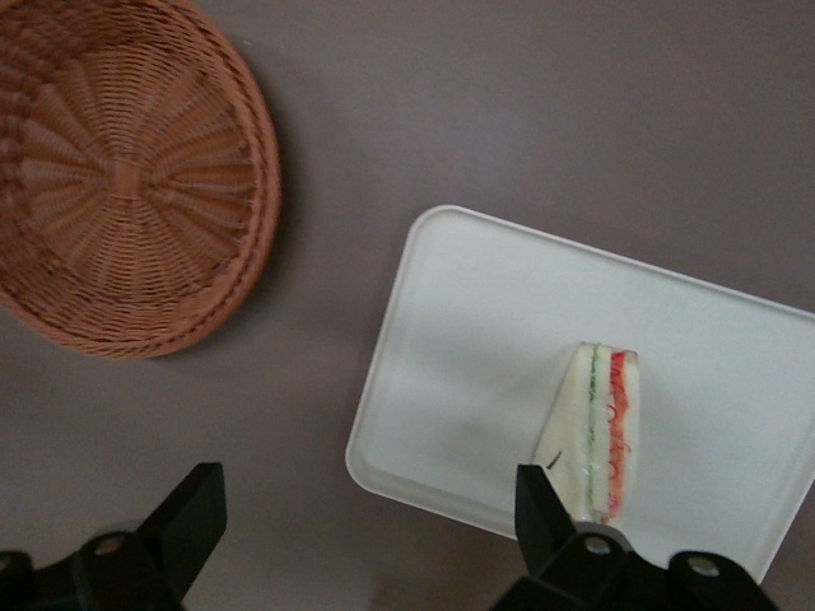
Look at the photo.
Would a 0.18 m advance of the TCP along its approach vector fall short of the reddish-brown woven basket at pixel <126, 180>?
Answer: yes
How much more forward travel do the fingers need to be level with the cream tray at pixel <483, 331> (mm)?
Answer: 261 mm
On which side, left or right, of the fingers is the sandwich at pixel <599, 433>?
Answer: right
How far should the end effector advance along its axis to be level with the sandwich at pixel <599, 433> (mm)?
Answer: 196 mm
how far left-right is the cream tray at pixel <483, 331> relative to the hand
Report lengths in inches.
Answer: right: 3.0 in
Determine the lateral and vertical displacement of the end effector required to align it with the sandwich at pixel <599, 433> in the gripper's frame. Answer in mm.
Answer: right: 155 mm, then down: 72 mm
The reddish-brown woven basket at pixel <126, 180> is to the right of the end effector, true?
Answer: no
